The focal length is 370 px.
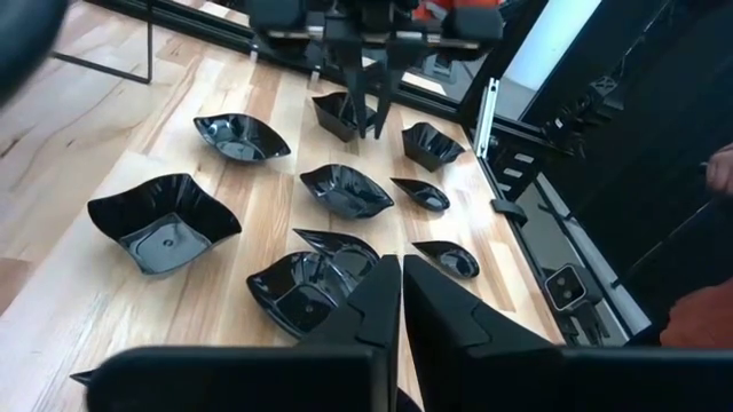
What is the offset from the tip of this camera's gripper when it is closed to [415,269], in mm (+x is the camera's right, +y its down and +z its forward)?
(2, -4, -15)

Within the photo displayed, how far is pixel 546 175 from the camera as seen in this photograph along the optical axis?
2.698m

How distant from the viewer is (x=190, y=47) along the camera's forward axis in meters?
0.586

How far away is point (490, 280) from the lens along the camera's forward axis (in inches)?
17.47

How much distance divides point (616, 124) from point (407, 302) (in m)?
2.677

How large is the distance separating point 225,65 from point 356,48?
385 millimetres

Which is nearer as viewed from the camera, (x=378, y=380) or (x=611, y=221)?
(x=378, y=380)

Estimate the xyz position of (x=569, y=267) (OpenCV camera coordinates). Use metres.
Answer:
(0.236, 0.068, 0.433)

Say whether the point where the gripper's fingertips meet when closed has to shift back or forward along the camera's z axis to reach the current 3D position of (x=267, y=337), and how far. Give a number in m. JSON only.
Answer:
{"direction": "forward", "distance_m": 0.185}

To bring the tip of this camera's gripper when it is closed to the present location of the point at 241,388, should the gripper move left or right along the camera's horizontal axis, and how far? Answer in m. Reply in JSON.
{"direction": "left", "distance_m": 0.023}

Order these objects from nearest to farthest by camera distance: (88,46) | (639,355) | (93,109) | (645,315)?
(639,355) → (93,109) → (88,46) → (645,315)

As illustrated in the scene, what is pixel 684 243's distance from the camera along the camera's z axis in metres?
1.791

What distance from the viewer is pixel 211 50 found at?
0.604 metres

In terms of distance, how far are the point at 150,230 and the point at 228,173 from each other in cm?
11.5

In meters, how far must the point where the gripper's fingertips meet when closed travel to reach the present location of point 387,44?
0.231

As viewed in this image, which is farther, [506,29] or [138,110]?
[506,29]

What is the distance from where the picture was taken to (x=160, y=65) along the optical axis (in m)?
0.520

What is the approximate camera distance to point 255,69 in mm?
611

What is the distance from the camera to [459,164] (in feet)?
2.081

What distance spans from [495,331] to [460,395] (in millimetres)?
12

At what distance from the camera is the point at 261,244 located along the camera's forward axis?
35.9 cm

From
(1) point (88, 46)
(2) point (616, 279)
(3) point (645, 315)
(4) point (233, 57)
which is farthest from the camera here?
(2) point (616, 279)

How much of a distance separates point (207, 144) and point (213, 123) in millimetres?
27

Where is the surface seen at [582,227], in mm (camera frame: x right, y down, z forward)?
(1355, 111, 2340)

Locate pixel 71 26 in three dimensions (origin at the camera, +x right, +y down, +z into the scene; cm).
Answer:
(-41.0, -25.2, 50.6)

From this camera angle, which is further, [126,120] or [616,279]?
[616,279]

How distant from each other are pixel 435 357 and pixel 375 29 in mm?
272
